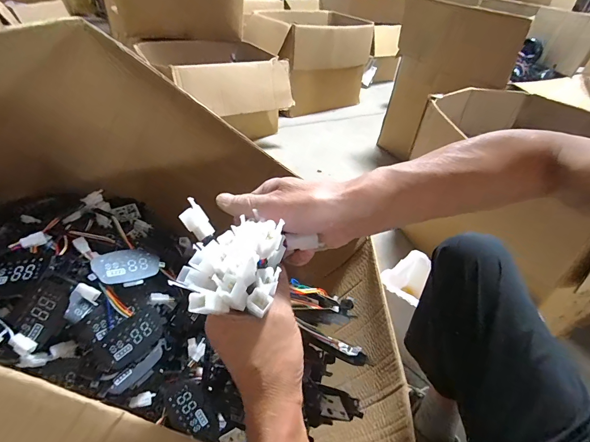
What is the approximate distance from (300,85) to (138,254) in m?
1.727

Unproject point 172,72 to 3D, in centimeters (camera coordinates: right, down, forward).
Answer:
(-50.5, -61.6, 135.8)

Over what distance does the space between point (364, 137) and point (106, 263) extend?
1.756m

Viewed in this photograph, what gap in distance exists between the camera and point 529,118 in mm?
1116

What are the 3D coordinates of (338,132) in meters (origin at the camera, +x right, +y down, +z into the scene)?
(0.269, -0.544, 2.006)

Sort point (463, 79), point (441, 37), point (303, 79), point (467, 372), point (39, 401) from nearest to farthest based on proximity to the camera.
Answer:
point (39, 401) → point (467, 372) → point (441, 37) → point (463, 79) → point (303, 79)

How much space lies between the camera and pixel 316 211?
0.966ft

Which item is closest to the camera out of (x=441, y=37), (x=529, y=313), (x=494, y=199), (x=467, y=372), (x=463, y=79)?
(x=494, y=199)

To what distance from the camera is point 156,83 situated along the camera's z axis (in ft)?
1.809

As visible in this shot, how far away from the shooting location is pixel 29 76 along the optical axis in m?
0.493

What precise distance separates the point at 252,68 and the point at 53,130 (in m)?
1.061

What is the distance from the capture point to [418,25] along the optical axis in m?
1.378

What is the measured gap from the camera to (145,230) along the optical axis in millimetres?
696

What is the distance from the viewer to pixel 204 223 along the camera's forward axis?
1.010ft

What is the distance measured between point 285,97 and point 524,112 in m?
1.031

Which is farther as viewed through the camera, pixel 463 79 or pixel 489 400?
pixel 463 79

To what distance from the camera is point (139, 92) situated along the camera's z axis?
0.568m

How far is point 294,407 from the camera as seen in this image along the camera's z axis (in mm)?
248

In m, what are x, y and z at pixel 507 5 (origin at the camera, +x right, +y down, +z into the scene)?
(0.991, -1.005, 1.488)

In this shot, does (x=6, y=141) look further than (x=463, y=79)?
No

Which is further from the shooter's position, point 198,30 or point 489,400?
point 198,30

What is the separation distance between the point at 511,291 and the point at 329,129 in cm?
167.6

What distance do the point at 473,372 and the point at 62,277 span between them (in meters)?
0.658
